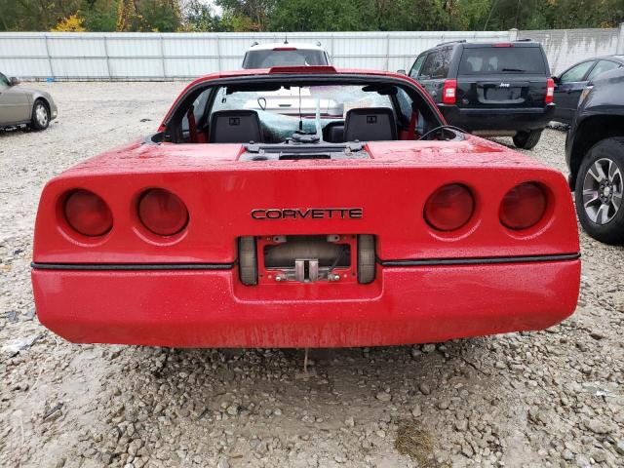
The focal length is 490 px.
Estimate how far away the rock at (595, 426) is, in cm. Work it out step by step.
Endpoints: (584, 421), (609, 432)
Real size ≈ 11.6 cm
Apparent size = sqrt((609 - 584)^2 + (432 - 421)^2) = 27 px
Depth = focal length * real size / apparent size = 490 * 11.6 / 27 = 210.5 cm
